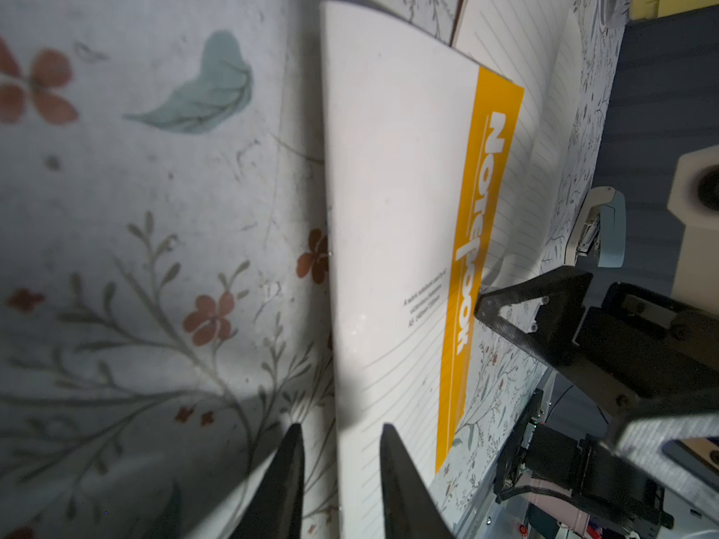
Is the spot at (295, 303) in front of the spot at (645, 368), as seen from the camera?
Yes.
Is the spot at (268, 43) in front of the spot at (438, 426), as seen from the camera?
Yes.
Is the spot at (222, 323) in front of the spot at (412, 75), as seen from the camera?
Yes.
